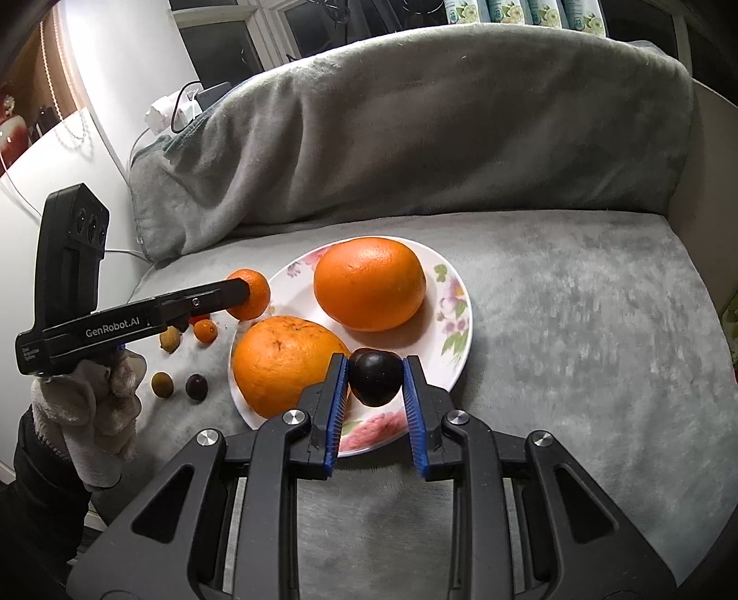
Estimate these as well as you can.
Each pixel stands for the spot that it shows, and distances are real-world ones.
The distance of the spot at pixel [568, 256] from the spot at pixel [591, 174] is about 10.1 cm.
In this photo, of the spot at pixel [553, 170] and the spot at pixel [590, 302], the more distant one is the spot at pixel [553, 170].
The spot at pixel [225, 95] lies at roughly 24.9 cm from the camera.
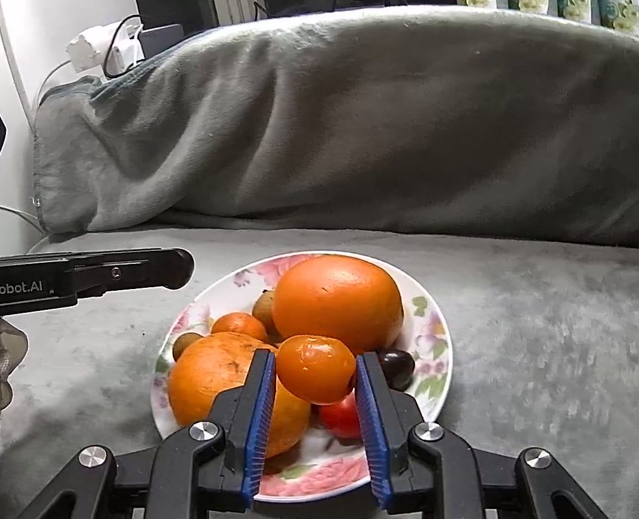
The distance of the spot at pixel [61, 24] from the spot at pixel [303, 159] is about 53.1 cm.
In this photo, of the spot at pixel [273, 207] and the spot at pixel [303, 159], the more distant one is the spot at pixel [273, 207].
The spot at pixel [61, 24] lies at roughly 40.7 cm from the camera.
